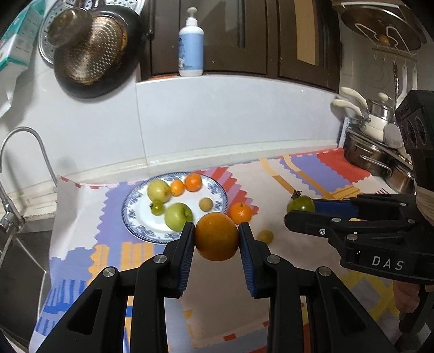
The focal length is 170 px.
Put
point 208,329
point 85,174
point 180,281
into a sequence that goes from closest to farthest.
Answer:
point 180,281 → point 208,329 → point 85,174

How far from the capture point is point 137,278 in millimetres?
60

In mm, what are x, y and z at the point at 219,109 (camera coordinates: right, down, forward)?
(6, -166, 406)

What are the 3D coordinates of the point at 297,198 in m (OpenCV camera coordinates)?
(0.073, 0.019, 0.145)

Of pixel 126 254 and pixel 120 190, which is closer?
pixel 126 254

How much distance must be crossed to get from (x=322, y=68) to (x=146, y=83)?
24.79 inches

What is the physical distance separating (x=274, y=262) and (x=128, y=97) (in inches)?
15.78

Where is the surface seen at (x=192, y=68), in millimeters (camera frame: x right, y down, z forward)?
(-55, -250, 341)

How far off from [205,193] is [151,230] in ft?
0.48

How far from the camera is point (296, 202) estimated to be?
0.14 m

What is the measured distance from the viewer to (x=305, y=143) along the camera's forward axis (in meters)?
0.54

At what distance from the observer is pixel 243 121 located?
1.448 feet

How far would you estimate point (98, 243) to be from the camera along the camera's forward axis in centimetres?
24.7

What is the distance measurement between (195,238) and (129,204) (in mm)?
277

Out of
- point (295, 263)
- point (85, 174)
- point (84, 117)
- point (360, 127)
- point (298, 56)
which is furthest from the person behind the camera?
point (360, 127)

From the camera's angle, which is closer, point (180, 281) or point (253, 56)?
point (180, 281)

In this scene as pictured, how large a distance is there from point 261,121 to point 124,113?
35.8 cm

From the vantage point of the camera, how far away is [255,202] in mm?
354

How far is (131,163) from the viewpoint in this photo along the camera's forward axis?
401 millimetres

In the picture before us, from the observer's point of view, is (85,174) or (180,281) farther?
(85,174)

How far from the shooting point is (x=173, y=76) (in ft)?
1.17

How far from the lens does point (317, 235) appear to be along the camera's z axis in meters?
0.11

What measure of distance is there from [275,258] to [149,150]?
0.40 metres
